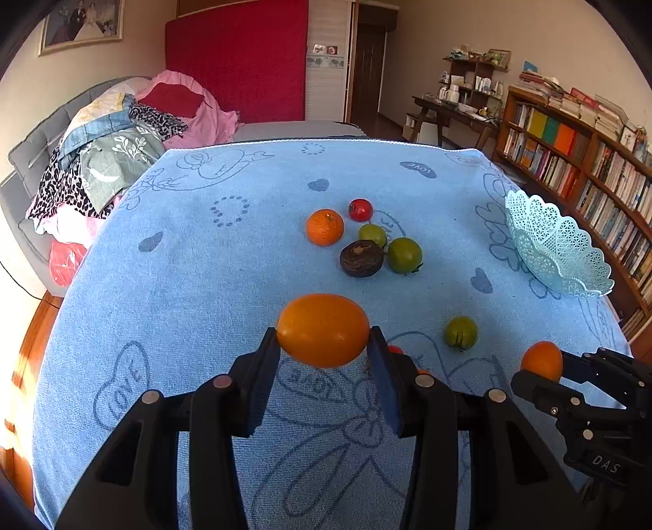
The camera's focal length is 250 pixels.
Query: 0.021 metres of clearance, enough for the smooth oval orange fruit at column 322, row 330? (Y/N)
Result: N
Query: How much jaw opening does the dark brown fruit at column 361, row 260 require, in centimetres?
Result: 4.0 centimetres
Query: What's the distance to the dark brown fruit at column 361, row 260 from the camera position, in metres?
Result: 0.222 metres
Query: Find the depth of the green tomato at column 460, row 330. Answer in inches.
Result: 6.9 inches
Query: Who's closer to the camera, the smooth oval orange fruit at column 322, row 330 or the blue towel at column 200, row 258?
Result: The smooth oval orange fruit
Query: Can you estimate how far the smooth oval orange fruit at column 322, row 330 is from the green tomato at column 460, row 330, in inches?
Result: 5.3 inches
